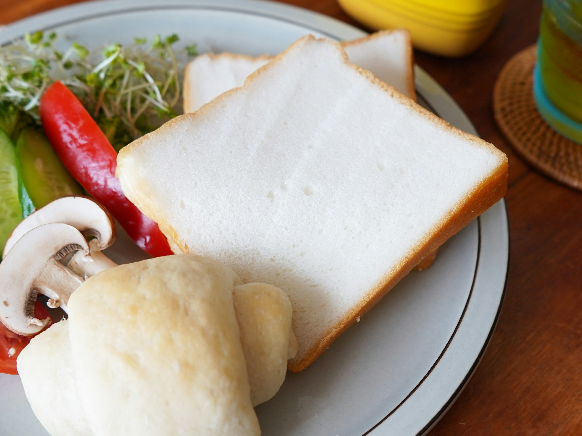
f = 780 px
**Please work out how wide the slice of white bread at (313, 186) is. Answer in centimeters.**
Maybe 10.8 centimetres.

